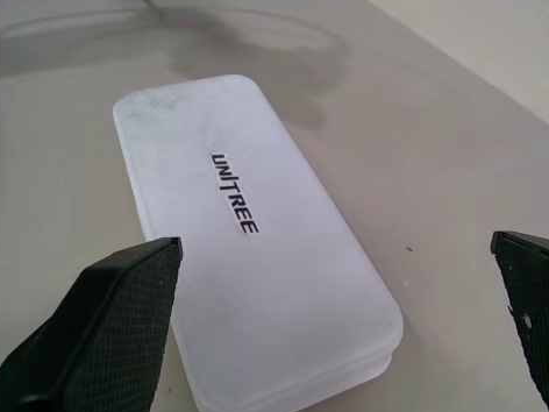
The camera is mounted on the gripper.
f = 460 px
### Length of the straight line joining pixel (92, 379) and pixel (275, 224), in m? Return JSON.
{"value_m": 0.15}

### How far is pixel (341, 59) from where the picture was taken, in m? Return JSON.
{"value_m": 0.37}

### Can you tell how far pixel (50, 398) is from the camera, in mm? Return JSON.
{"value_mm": 56}

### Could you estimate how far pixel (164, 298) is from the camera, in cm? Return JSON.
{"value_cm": 9}

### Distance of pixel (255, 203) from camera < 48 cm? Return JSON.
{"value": true}

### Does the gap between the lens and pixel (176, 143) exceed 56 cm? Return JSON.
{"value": false}

